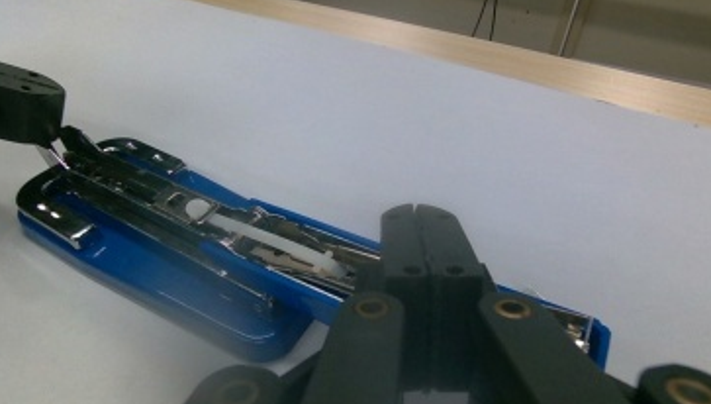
what depth is the spot at <247, 148> at
Round it.
Answer: 22 centimeters
How far is the spot at <181, 367> to the spot at <247, 148>? Round it.
Answer: 12 centimeters
If I'm looking through this camera, how far away is the spot at <24, 395>? Round it.
Answer: 13 centimeters
Let me check the distance from the spot at <496, 10> to the spot at <4, 381>. Round it.
Answer: 138 centimeters
Which one is deeper in the image, the spot at <496, 10> or the spot at <490, 81>?
Answer: the spot at <496, 10>
Given 50 centimeters, is the spot at <210, 50> nearer the camera than that? Yes or no?
Answer: yes
What's the distance from my viewpoint to the spot at <4, 381>? Round it.
Answer: 13 centimeters
